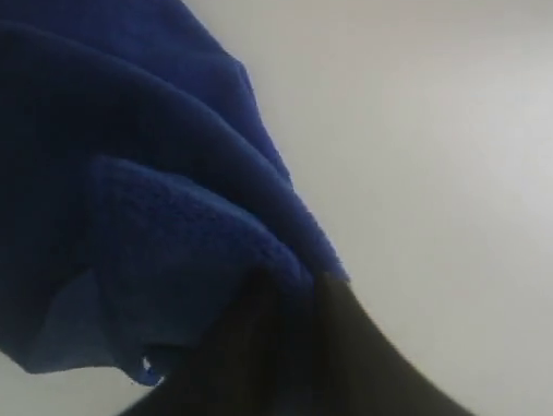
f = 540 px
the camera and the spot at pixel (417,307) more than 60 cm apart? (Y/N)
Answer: N
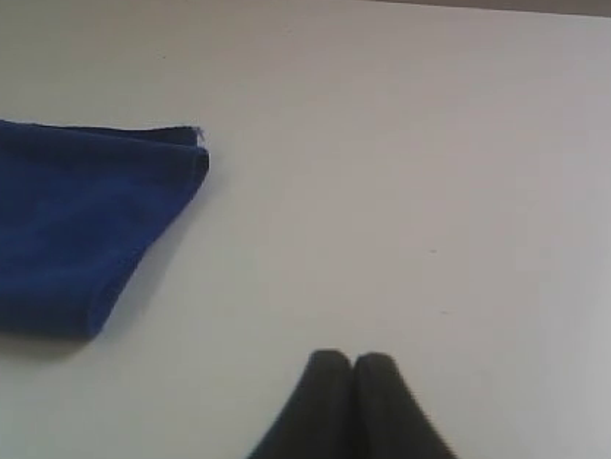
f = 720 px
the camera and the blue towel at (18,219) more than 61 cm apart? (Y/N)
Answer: N
